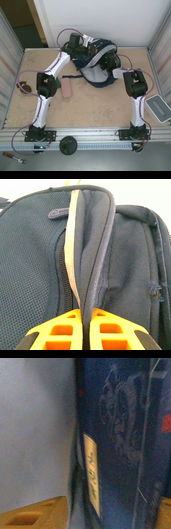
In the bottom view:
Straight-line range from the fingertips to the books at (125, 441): 4.0 cm.
